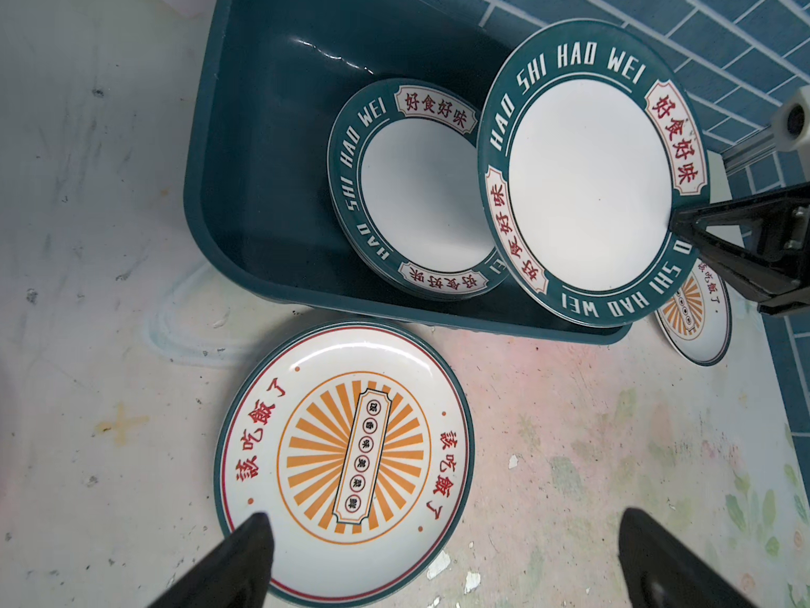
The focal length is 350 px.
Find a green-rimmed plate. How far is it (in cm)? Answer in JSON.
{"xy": [403, 181], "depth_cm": 29.6}
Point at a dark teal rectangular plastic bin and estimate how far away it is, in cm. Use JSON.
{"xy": [305, 39], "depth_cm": 29.0}
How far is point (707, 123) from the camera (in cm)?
59.2
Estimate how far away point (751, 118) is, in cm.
59.3
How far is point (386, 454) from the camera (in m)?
0.28
